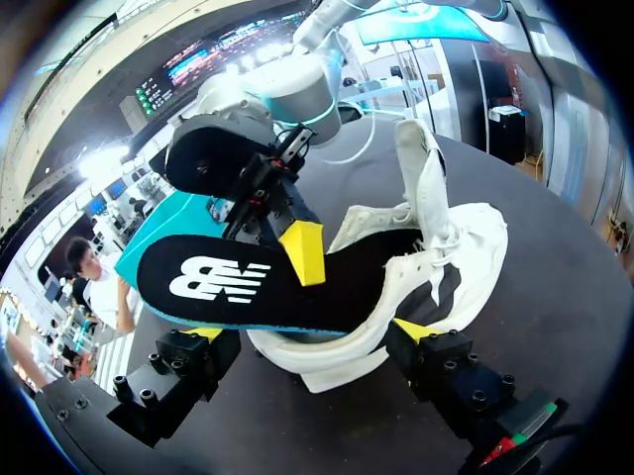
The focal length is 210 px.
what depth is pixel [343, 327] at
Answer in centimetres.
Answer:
13.0 cm.
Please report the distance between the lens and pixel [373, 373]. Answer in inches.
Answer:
6.5 in.
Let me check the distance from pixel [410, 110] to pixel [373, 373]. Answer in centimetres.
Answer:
233.9 cm.
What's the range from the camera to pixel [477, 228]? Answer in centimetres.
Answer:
14.9 cm.
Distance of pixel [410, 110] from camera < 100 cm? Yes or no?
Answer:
No.
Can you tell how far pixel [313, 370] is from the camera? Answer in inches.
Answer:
5.5 in.
